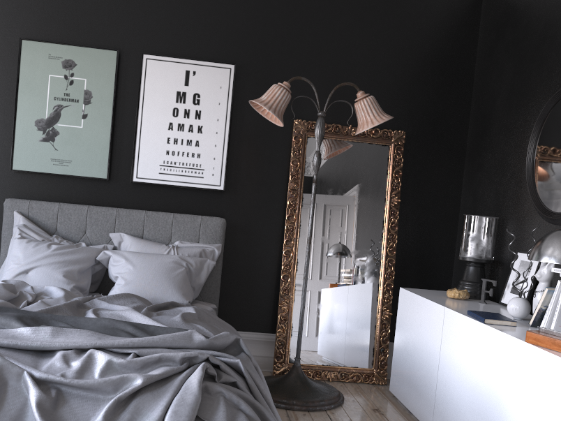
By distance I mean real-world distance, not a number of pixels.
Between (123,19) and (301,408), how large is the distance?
3.42 metres

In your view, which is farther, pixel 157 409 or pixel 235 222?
pixel 235 222

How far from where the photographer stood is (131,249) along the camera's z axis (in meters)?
4.86

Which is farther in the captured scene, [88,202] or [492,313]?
[88,202]

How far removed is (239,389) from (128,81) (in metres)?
3.22

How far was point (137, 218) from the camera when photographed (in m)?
5.05

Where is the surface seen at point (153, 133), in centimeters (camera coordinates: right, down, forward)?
(-106, -64, 516)

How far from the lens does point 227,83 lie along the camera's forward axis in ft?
17.2

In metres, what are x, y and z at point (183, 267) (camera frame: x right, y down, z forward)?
(-0.73, 0.43, 4.64)

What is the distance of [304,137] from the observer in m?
5.31

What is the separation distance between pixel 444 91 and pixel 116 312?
3.49m

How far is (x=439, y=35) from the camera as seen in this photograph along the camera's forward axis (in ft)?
18.1

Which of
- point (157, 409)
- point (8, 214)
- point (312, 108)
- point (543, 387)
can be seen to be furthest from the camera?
point (312, 108)

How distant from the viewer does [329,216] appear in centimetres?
532

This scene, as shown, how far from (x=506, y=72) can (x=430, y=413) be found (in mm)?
2707

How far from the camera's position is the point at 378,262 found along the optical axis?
535 cm

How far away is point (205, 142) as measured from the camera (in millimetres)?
5220

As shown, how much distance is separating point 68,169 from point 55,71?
0.80 metres

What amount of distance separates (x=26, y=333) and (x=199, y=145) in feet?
8.55

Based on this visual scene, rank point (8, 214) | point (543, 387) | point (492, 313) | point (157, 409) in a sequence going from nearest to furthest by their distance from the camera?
point (157, 409) < point (543, 387) < point (492, 313) < point (8, 214)

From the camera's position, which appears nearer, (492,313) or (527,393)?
(527,393)

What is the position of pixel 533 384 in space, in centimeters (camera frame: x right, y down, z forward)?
(120, 82, 292)

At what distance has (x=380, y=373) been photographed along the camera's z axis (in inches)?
207
